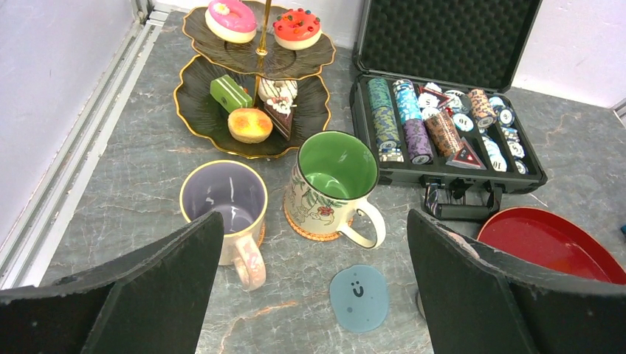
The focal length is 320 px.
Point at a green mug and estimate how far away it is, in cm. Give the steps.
Position in the image: (333, 181)
Endpoints: (331, 239), (348, 134)
Size in the image = √((348 - 331)² + (239 - 134)²) = 106 px
Physical size ≈ 15.0 cm
Distance from the camera = focal length × physical size / size in the image = 320 × 15.0 / 106 = 45.3 cm
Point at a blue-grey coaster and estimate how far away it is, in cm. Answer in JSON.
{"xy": [359, 295], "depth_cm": 42.5}
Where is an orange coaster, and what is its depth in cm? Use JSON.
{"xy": [327, 237], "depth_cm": 45.1}
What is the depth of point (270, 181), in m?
0.483
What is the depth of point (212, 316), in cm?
37.3
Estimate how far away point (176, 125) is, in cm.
49.6
